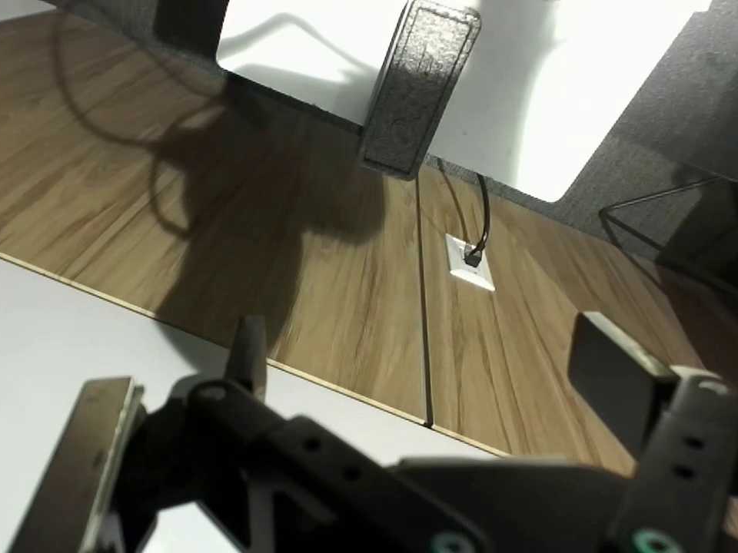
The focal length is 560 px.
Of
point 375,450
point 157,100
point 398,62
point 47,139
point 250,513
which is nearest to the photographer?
point 250,513

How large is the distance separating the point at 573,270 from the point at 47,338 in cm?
98.8

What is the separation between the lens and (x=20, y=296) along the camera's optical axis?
1.827 ft

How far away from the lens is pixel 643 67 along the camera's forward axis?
42.1 cm

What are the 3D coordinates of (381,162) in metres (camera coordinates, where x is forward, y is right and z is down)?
(0.458, 0.009, -0.092)

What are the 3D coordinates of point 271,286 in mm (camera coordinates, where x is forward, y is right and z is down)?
(761, -133, 13)

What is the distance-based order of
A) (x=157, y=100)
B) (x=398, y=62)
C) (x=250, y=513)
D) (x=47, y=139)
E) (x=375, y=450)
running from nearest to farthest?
(x=250, y=513), (x=398, y=62), (x=375, y=450), (x=47, y=139), (x=157, y=100)

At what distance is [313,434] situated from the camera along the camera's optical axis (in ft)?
0.310

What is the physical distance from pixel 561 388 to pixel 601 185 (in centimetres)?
67.3

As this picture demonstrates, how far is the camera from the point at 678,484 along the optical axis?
88mm

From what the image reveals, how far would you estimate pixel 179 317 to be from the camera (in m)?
0.638

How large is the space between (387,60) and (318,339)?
38.2cm

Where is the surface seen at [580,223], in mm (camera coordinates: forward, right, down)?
(1387, 498, -125)

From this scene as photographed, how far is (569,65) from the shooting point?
16.72 inches

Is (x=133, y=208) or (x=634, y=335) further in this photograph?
(x=634, y=335)

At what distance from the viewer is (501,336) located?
2.903ft

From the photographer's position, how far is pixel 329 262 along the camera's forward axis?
0.874 meters

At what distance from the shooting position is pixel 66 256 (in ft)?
2.104

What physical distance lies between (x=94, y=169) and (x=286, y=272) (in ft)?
1.092

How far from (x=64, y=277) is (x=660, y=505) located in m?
0.652

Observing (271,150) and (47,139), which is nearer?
(47,139)

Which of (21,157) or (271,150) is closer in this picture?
(21,157)

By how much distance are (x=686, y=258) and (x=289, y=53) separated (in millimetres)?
1258
